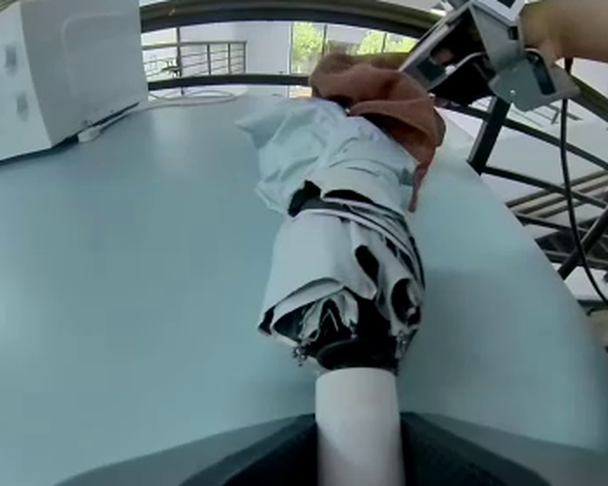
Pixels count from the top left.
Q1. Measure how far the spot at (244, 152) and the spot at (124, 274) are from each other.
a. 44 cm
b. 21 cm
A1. b. 21 cm

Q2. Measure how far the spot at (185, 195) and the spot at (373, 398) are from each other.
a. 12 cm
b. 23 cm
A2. b. 23 cm

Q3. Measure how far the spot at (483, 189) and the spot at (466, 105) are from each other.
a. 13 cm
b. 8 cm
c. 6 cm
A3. a. 13 cm

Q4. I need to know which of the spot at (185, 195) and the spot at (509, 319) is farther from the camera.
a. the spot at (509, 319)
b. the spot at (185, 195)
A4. b. the spot at (185, 195)

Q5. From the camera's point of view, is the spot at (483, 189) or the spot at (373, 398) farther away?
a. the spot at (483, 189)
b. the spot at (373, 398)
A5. a. the spot at (483, 189)

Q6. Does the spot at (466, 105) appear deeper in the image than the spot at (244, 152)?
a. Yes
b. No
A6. b. No

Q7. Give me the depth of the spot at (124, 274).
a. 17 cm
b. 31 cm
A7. a. 17 cm

